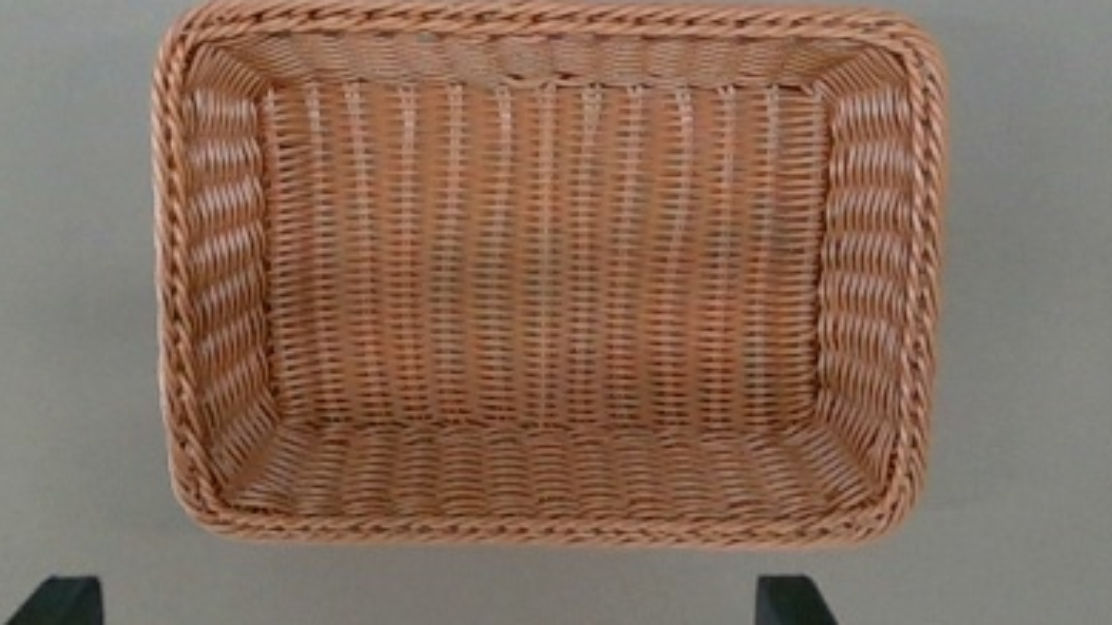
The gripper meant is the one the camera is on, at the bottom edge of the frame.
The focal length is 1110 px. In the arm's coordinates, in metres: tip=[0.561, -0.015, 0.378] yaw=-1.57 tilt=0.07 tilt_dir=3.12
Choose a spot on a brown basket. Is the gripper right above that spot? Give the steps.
Brown basket: pixel (523, 269)
Where the gripper would land: (482, 186)
Error right in the picture ≈ 0.019 m
Error up in the picture ≈ -0.042 m
Picture right, in the arm's axes = (cos(yaw), sin(yaw)) = (cos(-1.57), sin(-1.57)) = (0.001, -1.000)
Picture up, in the arm's axes = (-sin(yaw), cos(yaw)) = (1.000, 0.001)
Move = error right * picture right + error up * picture up = 0.019 * (0.001, -1.000) + (-0.042) * (1.000, 0.001) = (-0.042, -0.019) m
Target = tip + move = (0.561, -0.015) + (-0.042, -0.019) = (0.519, -0.034) m
Length of the move = sqrt((-0.042)^2 + (-0.019)^2) = 0.046 m
Lined up (within 0.02 m)? 0.046 >= 0.02, so no
